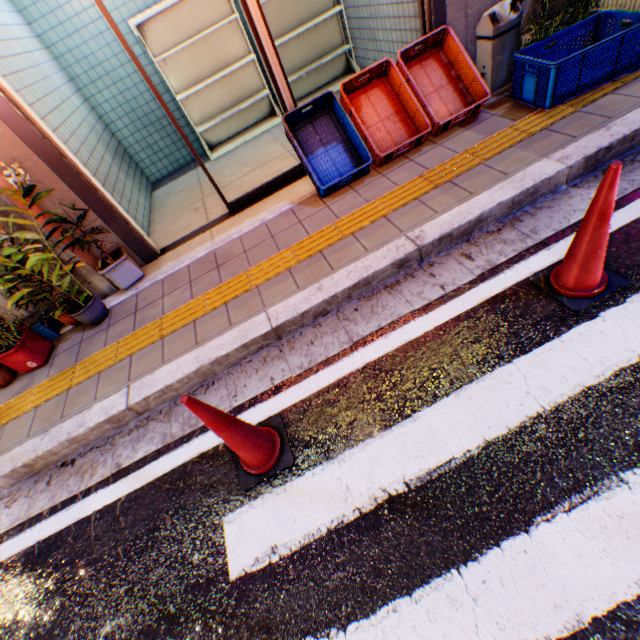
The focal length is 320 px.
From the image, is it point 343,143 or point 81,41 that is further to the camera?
point 81,41

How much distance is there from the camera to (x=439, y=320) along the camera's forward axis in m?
2.38

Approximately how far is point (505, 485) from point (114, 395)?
3.00 metres

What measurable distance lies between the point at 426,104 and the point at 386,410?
323cm

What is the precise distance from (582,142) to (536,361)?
2.12m

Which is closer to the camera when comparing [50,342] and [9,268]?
[9,268]

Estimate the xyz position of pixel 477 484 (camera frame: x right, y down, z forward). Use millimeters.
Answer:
(832, 868, 1689)

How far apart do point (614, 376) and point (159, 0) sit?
23.5 feet

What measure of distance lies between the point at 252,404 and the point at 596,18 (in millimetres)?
5024

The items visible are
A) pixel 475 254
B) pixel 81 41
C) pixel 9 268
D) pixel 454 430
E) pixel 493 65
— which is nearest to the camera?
pixel 454 430

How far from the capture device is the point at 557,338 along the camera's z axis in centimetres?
201

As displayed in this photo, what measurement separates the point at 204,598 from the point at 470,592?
1418 millimetres

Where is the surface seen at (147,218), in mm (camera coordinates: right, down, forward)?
(-2706, -1592, 5020)

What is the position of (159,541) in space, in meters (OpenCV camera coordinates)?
(-1.05, 1.45, 2.09)

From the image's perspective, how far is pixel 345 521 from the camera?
5.89ft

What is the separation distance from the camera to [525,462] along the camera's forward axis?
66.0 inches

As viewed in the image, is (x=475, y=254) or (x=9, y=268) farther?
(x=9, y=268)

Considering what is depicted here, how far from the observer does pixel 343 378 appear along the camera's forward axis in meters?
2.36

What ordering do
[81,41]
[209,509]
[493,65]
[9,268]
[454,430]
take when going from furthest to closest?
[81,41] → [493,65] → [9,268] → [209,509] → [454,430]

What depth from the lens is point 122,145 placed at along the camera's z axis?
5.71 meters

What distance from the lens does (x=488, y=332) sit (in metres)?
2.19

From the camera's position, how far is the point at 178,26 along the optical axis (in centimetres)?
493

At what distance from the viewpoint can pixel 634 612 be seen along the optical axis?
126 cm
